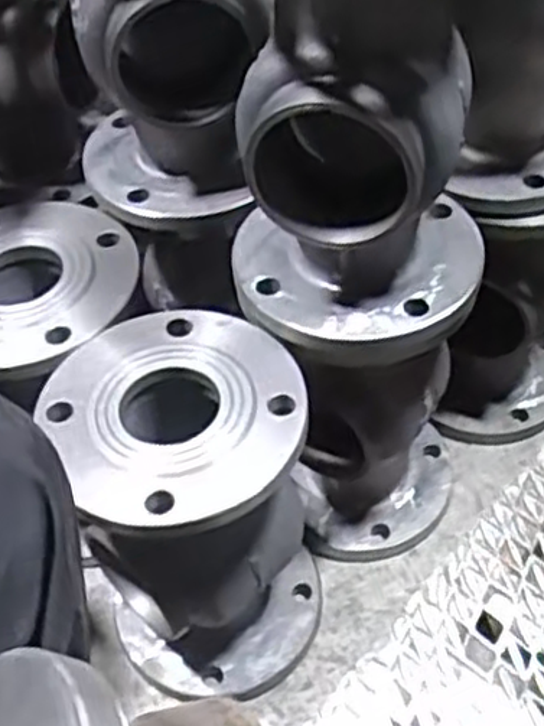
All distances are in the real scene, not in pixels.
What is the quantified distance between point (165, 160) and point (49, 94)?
7.45 inches

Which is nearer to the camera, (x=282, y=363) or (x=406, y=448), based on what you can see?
(x=282, y=363)

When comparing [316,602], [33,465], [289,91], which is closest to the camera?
[33,465]

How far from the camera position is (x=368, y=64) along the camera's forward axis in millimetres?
519

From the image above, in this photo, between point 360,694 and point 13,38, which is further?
point 13,38

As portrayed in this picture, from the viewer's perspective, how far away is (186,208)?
727 millimetres

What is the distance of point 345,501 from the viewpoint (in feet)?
2.403

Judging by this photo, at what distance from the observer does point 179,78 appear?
0.744 metres

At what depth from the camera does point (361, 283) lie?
25.22 inches

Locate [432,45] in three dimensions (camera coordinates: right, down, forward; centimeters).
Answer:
(9.2, -18.2, 53.9)

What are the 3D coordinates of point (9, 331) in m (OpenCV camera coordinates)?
(-0.189, -0.023, 0.679)

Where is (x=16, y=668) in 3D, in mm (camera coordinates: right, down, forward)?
(-80, 95, 292)

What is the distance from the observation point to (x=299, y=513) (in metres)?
0.705

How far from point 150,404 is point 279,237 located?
15.6 centimetres

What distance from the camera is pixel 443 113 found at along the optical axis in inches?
21.09

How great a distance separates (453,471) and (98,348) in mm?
294

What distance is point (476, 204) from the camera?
713mm

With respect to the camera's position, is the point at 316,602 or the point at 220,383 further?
the point at 316,602

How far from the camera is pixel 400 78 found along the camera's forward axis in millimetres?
518

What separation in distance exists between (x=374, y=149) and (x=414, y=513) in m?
0.293

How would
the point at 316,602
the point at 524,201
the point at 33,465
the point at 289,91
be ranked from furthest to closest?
the point at 316,602 > the point at 524,201 > the point at 289,91 > the point at 33,465

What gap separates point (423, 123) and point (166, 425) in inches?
10.61

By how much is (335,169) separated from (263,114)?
0.102 m
